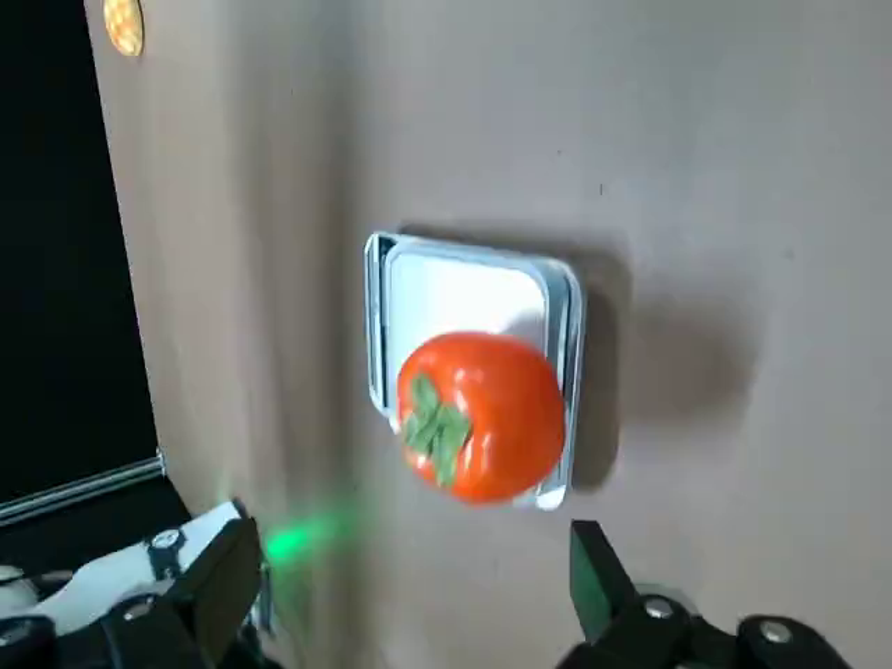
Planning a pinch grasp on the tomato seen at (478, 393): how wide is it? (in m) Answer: about 0.08 m
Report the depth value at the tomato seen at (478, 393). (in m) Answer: about 0.23 m
